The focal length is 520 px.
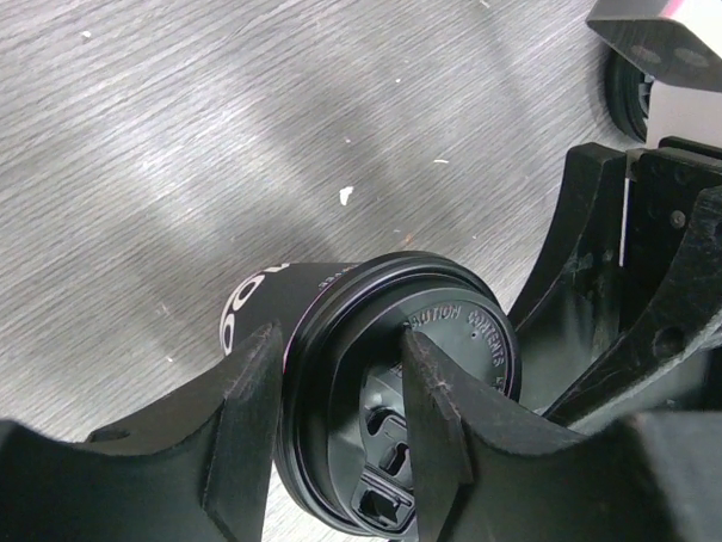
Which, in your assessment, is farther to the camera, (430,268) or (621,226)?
(621,226)

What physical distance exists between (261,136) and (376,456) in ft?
0.51

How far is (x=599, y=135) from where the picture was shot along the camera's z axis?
365mm

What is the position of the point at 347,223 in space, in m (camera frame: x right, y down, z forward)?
(-0.007, -0.024, 0.268)

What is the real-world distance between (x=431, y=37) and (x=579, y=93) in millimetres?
128

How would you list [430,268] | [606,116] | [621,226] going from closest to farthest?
[430,268] < [621,226] < [606,116]

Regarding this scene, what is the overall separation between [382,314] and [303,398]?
3.1 cm

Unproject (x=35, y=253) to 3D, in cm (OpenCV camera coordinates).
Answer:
(-12.7, -0.7, 19.7)

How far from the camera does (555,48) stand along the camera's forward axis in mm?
333

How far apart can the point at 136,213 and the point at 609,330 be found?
19.6cm

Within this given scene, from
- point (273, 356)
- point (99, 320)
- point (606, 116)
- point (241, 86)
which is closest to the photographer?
point (273, 356)

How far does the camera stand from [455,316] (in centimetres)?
15.2

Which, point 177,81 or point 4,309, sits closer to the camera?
point 4,309

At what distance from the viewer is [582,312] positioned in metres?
0.19

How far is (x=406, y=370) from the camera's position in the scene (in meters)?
0.13

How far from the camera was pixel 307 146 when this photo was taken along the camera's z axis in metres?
0.25

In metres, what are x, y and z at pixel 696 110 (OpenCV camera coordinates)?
(0.104, -0.050, 0.162)

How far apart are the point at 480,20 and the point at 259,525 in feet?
0.95

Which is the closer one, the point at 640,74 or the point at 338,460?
the point at 338,460

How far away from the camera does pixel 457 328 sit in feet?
0.50

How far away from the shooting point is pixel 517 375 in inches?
6.72

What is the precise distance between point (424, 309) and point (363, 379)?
0.085ft

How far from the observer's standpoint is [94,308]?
0.21 meters
